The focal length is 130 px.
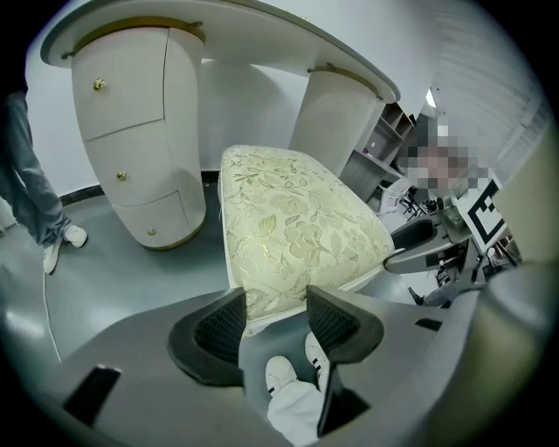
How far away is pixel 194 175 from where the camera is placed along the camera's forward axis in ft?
1.519

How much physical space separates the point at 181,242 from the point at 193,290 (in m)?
0.228

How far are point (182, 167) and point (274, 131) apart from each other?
2.153ft

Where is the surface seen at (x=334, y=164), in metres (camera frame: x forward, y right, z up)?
(0.542, 0.250, 0.265)

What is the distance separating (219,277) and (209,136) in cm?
79.0

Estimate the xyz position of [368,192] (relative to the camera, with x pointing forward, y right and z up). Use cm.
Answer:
(98.9, 76.7, 26.2)

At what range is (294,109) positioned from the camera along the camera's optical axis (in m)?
0.687

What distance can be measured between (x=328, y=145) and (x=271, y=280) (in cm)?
57.1

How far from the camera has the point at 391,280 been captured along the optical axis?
0.691 metres

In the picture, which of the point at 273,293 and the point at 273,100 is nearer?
the point at 273,293

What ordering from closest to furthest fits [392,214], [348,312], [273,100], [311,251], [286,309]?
[348,312], [286,309], [311,251], [273,100], [392,214]

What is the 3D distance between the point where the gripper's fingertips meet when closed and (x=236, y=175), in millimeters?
137

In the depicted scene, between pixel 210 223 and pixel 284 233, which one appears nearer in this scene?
pixel 284 233

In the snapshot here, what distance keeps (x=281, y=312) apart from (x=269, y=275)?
3.4 centimetres

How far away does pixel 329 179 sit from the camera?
0.719ft

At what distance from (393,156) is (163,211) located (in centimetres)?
196.7

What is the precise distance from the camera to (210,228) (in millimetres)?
633

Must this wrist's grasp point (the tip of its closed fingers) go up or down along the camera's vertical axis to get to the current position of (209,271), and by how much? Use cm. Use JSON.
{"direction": "down", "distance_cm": 15.0}

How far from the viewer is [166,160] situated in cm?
29.7

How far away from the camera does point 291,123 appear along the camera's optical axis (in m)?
0.756

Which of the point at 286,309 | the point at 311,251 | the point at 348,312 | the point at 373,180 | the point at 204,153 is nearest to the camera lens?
the point at 348,312

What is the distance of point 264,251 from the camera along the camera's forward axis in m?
0.112

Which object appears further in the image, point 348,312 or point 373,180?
point 373,180

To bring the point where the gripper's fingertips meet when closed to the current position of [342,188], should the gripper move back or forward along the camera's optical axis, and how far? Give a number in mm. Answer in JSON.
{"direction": "forward", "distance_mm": 102}

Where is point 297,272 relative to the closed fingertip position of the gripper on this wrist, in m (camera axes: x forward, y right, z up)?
(0.000, 0.008, 0.010)

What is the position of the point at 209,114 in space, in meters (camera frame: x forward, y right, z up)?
(0.570, -0.395, 0.616)

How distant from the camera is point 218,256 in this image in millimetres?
545
